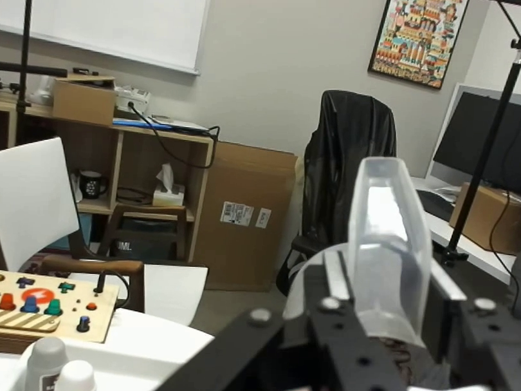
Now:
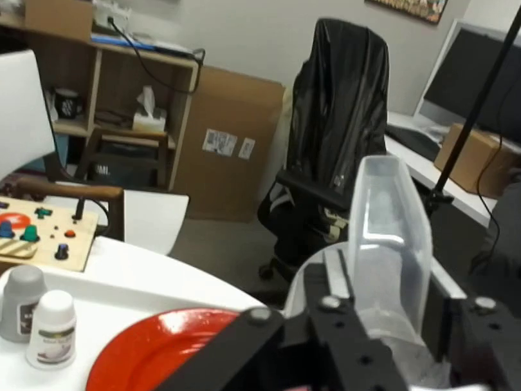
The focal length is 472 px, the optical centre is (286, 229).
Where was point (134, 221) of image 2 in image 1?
[154, 294]
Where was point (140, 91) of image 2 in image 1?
[159, 169]
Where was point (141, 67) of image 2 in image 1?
[159, 146]
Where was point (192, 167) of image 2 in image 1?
[210, 238]
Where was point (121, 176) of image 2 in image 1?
[142, 251]
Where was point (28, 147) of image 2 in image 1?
[54, 226]
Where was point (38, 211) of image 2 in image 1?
[61, 286]
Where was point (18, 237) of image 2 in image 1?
[43, 311]
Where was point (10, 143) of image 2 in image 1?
[37, 223]
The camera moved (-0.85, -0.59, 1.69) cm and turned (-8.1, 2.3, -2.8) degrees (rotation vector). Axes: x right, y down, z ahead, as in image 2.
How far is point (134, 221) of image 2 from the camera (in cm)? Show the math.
Match in image 1: (154, 294)
Lens distortion: small
Corrected for the turn = (154, 294) rotated by (8.1, -2.3, 2.8) degrees = (133, 220)
Disparity in x = 133 - 134 = -1 px, too small to triangulate
Depth ≈ 140.8 cm
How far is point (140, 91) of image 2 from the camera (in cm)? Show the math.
Match in image 1: (159, 169)
Lens distortion: small
Corrected for the turn = (159, 169) rotated by (8.1, -2.3, 2.8) degrees = (139, 91)
Disparity in x = 139 - 140 = -1 px, too small to triangulate
Depth ≈ 235.5 cm
